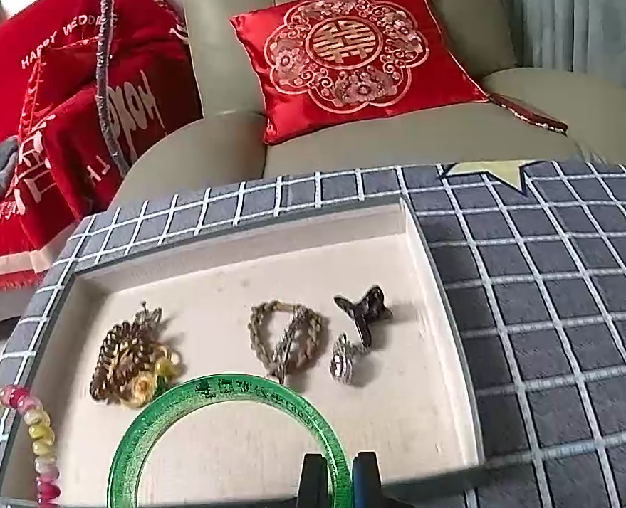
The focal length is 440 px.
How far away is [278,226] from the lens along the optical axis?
334 mm

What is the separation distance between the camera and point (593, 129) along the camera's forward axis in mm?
583

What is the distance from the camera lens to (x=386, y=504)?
8.5 centimetres

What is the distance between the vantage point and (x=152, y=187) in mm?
623

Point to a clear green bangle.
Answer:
[219, 403]

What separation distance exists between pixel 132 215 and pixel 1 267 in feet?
2.428

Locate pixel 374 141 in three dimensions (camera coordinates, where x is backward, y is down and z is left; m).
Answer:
(-0.679, -0.181, -0.094)

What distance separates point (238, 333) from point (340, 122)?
55.8cm

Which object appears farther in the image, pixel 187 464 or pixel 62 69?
pixel 62 69

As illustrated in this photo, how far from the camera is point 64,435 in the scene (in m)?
0.256

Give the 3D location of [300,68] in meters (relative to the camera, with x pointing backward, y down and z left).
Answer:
(-0.785, -0.358, 0.027)

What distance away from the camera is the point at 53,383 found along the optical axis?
285 mm

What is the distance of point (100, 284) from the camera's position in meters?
0.360

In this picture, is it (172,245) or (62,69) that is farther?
(62,69)

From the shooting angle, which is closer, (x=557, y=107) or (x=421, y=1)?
(x=557, y=107)

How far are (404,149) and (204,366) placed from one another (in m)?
0.479

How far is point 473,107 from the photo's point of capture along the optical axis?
0.708 metres

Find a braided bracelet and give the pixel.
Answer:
[287, 331]

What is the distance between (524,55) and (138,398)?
120.4cm
